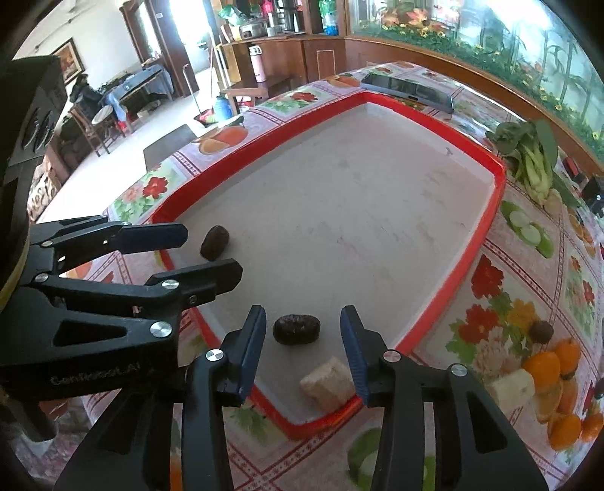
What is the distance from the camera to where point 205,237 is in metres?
0.167

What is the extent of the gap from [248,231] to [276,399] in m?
0.125

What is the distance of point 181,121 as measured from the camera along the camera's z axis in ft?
6.697

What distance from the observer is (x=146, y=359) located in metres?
0.053

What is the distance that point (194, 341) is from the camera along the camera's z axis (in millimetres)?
143

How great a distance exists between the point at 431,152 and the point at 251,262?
8.76 inches

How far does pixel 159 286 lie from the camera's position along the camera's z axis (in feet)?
0.259

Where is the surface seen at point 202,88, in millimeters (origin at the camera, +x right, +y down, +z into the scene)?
(-1440, -2409, 2580)

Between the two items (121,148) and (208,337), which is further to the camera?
(121,148)

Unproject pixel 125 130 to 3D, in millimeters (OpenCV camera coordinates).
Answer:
(-2541, -1757, 2308)

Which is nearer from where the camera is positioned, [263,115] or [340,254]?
[340,254]

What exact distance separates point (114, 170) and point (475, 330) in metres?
2.908

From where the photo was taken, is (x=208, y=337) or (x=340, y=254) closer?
(x=208, y=337)

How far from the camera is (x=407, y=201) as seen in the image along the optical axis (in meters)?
0.181

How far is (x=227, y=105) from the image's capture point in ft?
4.406

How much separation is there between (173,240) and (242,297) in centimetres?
6.5

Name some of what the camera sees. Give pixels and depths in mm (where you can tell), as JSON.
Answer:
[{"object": "dark round fruit", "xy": [541, 331]}, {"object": "pale chunk", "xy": [511, 385]}, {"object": "pale cube", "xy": [327, 383], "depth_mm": 101}]

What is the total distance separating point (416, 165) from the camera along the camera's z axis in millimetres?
202
